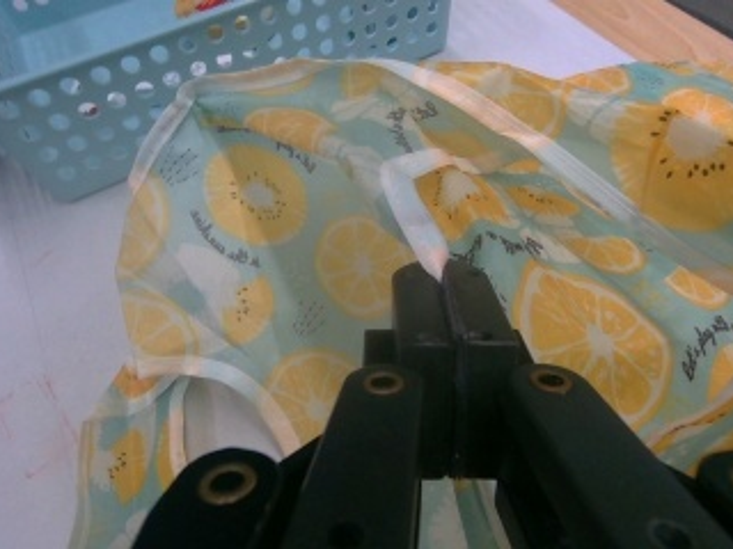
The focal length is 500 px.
Question: Where along the depth axis is pixel (12,335), counting from the camera in mm?
Answer: approx. 257 mm

Question: Where along the depth axis is pixel (454,51), counting from the camera in mm?
Answer: approx. 345 mm

Question: Where along the depth axis is pixel (223,387), counting from the camera in mm?
Answer: approx. 230 mm

Question: Where along the depth axis is pixel (81,392), counting from the camera in mm?
Answer: approx. 237 mm

Question: Where along the depth axis is pixel (76,476), counting from the camera in mm?
Answer: approx. 216 mm

Question: Where along the depth axis is pixel (454,367), counting from the camera in mm?
Answer: approx. 81 mm

Question: Please report the distance between the lens and pixel (351,401). Use mm.
Answer: approx. 69 mm

